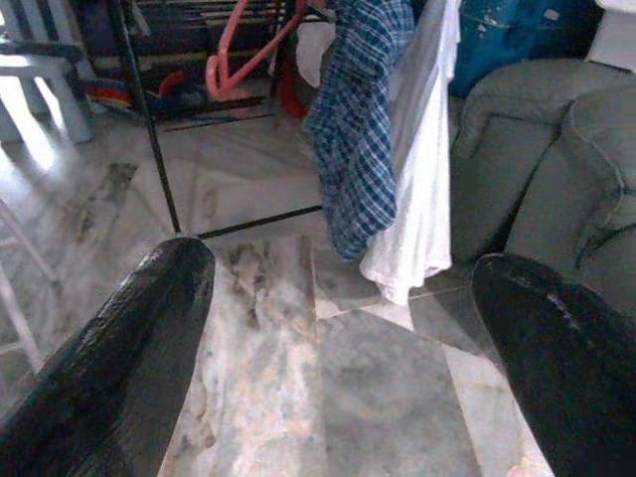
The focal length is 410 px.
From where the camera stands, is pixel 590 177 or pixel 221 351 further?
pixel 221 351

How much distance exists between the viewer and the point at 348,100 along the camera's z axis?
1.929ft

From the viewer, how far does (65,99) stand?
135.1cm

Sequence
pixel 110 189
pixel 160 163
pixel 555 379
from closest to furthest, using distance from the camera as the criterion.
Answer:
pixel 555 379, pixel 160 163, pixel 110 189

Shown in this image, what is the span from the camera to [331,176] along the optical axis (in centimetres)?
66.7

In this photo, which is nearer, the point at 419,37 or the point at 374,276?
the point at 419,37

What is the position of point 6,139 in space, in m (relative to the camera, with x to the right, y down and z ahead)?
(-1.103, -0.346, 1.407)

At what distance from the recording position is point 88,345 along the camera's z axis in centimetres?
6.0

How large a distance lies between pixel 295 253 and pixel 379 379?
0.416 m

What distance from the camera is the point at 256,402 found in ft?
2.711

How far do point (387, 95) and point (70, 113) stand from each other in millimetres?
1299

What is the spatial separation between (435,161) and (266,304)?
55.7 cm

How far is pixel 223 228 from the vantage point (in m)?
1.140

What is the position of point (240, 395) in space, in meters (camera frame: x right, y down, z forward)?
(-0.167, 0.324, 0.835)

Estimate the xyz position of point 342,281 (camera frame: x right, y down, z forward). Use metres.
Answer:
(0.055, 0.116, 1.081)

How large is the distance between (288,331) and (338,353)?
12.7 centimetres

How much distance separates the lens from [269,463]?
748 mm

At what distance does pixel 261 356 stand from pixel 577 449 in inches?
34.81

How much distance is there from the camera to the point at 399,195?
0.665 metres

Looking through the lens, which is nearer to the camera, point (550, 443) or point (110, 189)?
point (550, 443)

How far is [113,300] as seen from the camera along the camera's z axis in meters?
0.069

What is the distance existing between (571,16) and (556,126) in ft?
1.028

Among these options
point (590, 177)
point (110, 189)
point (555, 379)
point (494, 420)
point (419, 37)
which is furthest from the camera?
point (110, 189)
